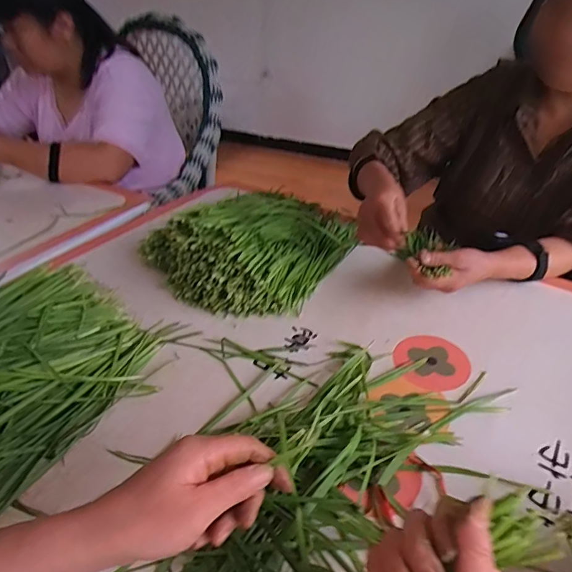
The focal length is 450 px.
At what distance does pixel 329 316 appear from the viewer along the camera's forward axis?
0.636 m

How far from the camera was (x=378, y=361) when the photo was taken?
0.567 metres

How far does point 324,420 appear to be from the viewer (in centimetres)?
48.0

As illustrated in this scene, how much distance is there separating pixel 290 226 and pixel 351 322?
0.194 meters

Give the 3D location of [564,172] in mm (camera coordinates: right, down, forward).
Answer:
(477, -195, 769)

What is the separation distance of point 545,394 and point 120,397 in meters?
0.500

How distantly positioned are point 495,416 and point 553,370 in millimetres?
131

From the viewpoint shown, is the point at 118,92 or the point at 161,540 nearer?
the point at 161,540

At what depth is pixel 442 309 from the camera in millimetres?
654

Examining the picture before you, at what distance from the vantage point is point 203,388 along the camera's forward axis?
528 millimetres

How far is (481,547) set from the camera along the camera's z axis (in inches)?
10.00

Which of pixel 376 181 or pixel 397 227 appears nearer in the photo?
pixel 397 227

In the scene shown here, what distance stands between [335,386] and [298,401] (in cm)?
4.8

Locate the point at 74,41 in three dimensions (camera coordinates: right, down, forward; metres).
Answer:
(-0.416, -0.478, 0.872)

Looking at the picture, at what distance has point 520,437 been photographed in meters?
0.482

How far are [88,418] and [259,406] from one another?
191mm

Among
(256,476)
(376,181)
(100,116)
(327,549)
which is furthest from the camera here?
(100,116)

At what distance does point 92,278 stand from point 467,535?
1.648 feet

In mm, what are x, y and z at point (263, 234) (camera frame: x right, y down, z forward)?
(-34, -78, 673)

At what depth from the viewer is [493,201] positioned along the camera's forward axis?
850mm

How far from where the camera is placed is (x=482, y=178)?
84.9 centimetres

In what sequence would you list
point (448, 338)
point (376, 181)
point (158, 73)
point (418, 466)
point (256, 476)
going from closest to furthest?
point (256, 476) → point (418, 466) → point (448, 338) → point (376, 181) → point (158, 73)

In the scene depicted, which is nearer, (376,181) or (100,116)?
(376,181)
